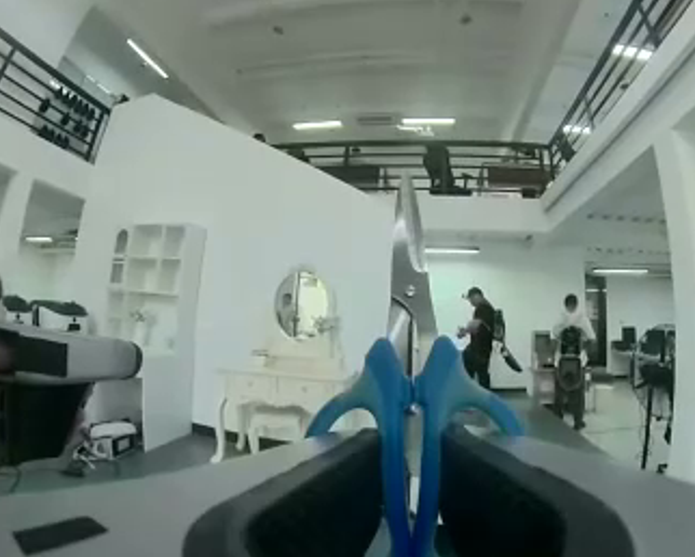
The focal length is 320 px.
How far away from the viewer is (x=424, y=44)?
198.32 inches

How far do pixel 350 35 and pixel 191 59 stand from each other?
3104 mm

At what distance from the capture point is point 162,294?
9.545ft

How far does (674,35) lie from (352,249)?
8.731ft

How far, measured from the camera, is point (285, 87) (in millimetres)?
6710

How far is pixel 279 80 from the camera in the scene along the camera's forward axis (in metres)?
6.520

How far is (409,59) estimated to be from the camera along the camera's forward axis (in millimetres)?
5457

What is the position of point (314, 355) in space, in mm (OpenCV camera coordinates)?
(-269, 597, 2552)

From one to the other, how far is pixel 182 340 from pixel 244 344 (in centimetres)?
57.4

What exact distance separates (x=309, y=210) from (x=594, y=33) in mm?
5832

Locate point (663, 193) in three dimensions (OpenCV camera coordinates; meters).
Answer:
(1.925, -0.527, 1.384)

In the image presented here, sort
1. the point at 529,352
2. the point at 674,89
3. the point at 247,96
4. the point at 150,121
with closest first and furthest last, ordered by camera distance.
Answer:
1. the point at 674,89
2. the point at 150,121
3. the point at 529,352
4. the point at 247,96

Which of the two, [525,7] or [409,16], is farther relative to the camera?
[409,16]

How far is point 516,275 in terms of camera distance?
4693 mm

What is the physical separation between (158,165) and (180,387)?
2299 mm

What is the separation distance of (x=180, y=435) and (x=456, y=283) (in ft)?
13.607

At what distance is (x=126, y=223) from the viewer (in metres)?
3.151

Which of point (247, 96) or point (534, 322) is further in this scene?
point (247, 96)

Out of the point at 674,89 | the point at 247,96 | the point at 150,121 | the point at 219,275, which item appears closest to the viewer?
the point at 674,89

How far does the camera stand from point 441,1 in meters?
4.099

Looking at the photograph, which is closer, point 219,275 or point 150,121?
point 219,275

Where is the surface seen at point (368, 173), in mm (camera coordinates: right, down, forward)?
(265, -1503, 4540)

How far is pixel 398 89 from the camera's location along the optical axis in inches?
247.45
